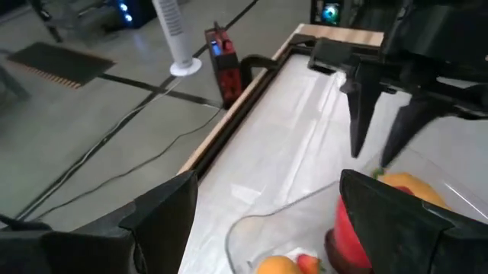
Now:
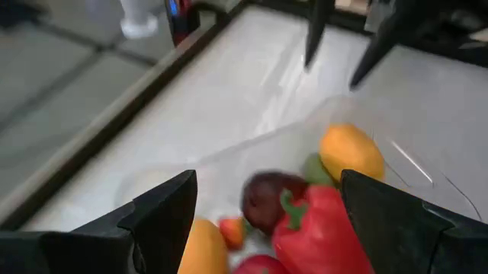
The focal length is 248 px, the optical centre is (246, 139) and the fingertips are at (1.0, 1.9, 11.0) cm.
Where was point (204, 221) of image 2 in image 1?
[283, 257]
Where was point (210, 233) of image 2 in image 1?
[289, 266]
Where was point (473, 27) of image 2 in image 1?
out of view
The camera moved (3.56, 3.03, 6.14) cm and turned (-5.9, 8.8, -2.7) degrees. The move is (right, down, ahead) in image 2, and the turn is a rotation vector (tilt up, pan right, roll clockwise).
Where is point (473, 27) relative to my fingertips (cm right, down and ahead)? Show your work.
Match in image 1: out of view, so can't triangulate
Estimated depth ~ 17.7 cm
Right of the camera ~ 16.4 cm
Down from the camera ~ -8.1 cm
From the fingertips = (right, down, depth) - fingertips = (16.4, -8.1, 17.7) - (1.0, 1.9, 11.0) = (15.4, -10.0, 6.7) cm
Is that point where the fingertips would close? no
